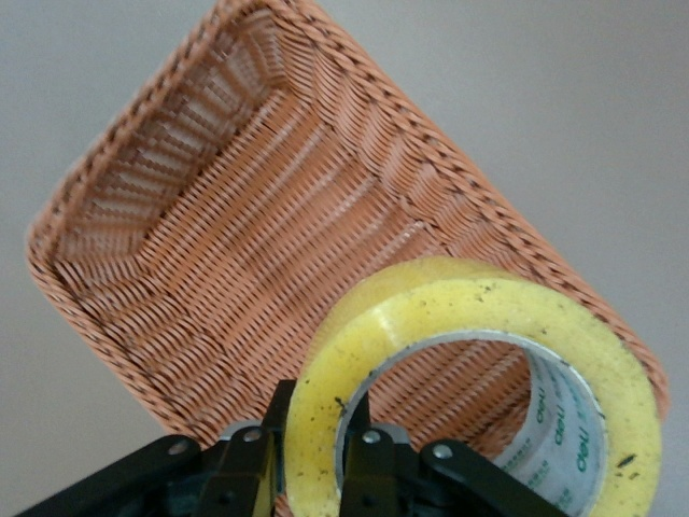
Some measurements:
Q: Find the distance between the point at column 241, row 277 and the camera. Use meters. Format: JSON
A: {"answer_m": 0.309}
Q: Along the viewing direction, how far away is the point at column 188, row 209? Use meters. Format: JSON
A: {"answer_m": 0.311}
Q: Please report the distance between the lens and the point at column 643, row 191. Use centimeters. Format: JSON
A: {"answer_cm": 27.7}
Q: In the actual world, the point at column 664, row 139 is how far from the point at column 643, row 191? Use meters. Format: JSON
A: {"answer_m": 0.036}
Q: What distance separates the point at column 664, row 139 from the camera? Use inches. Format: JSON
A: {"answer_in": 10.8}
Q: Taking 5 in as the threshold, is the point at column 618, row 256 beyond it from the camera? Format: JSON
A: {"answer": true}
